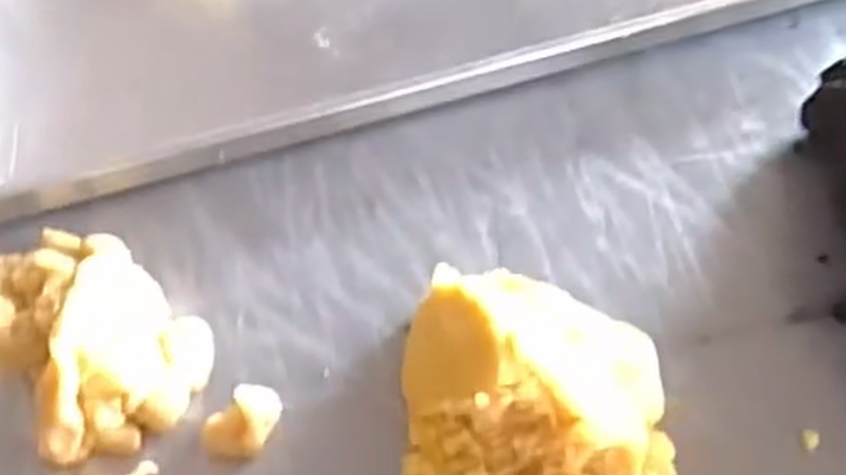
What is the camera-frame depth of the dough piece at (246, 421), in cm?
41.2
